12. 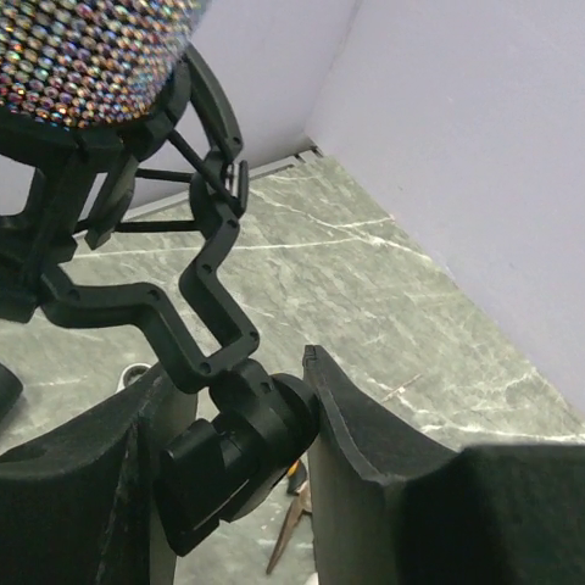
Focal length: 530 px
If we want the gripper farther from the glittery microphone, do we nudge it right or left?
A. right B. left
A
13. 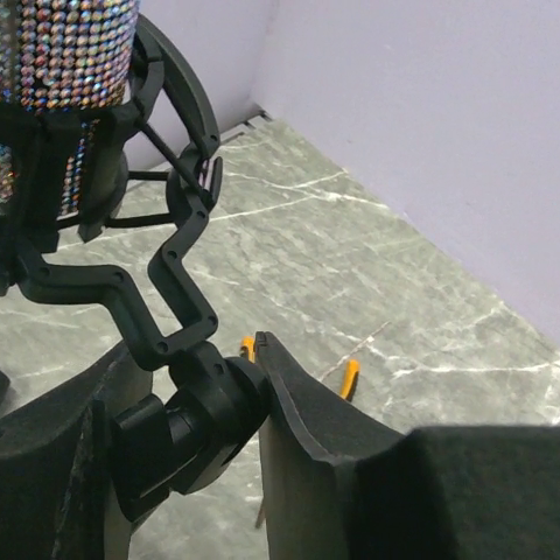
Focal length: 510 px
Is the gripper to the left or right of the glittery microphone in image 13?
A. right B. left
A
